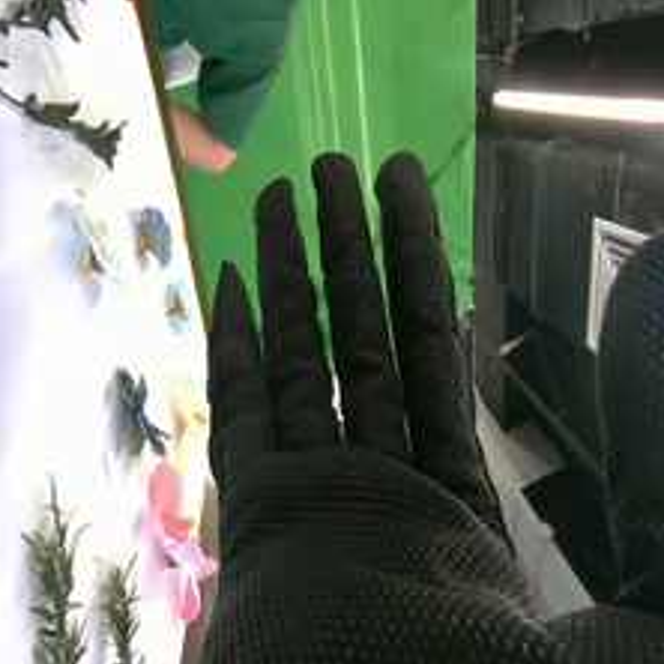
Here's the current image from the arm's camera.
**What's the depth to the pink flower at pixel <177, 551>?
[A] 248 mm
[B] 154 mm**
A

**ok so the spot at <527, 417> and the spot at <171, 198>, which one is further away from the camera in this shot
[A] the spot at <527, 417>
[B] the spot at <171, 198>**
A

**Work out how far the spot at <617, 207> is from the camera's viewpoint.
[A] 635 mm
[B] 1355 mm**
B

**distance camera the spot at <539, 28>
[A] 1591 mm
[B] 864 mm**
A

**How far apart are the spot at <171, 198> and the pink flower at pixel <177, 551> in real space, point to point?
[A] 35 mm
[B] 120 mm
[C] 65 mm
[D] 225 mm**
D

